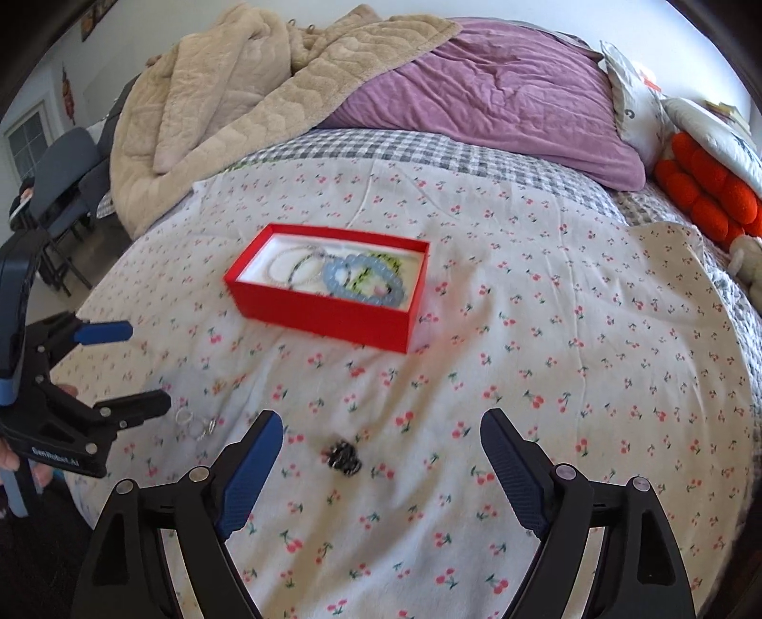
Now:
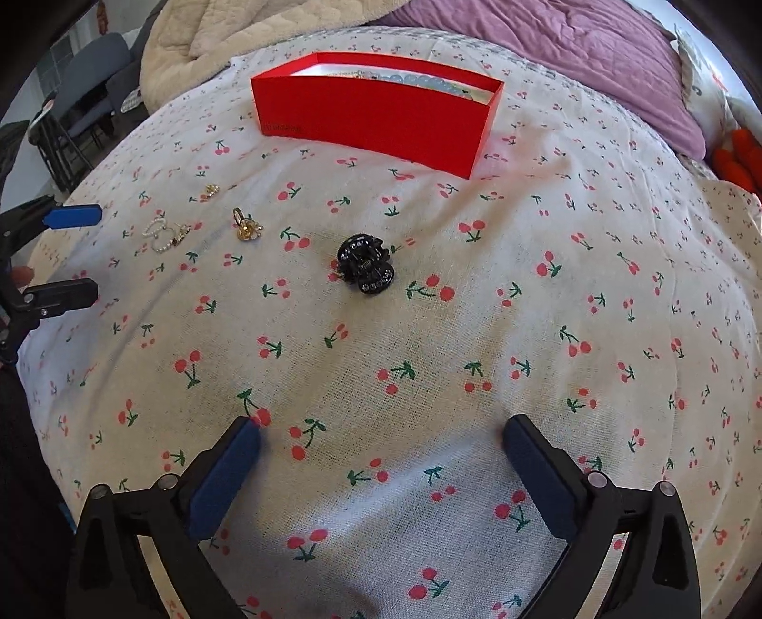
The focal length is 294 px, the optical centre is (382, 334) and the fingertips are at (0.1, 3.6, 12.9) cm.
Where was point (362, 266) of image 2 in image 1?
[340, 459]
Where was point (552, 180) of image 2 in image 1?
[472, 339]
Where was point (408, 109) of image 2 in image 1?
[352, 317]
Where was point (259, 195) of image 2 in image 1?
[259, 395]
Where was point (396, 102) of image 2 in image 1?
[342, 312]
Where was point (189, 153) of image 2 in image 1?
[187, 335]
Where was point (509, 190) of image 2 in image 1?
[433, 370]
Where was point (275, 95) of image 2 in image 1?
[247, 295]
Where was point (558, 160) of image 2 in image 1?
[482, 302]
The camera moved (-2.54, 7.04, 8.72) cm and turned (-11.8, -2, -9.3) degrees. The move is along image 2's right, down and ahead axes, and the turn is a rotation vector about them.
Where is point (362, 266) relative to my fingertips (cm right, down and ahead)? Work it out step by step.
In image 1: (340, 459)
Lens distortion: too large to triangulate
Estimated depth ≈ 11.9 cm
Right of the camera = (x - centre x) × depth / focal length = (362 - 382) × 11.9 / 294 = -0.8 cm
Down from the camera = (y - centre y) × depth / focal length = (266 - 334) × 11.9 / 294 = -2.8 cm
From the fingertips = (right, down, depth) - fingertips = (-0.8, -2.8, 11.9) - (0.1, 3.6, 12.9) = (-0.9, -6.4, -1.0) cm
If I closed now, would that point be between the fingertips? no
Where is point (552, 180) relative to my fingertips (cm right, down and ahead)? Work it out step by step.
In image 1: (472, 339)
Lens distortion: too large to triangulate
Estimated depth ≈ 15.1 cm
Right of the camera ≈ 11.3 cm
Down from the camera ≈ -10.3 cm
From the fingertips = (right, down, depth) - fingertips = (11.3, -10.3, 15.1) - (0.1, 3.6, 12.9) = (11.2, -13.9, 2.2) cm
If I closed now, would that point be between the fingertips? no
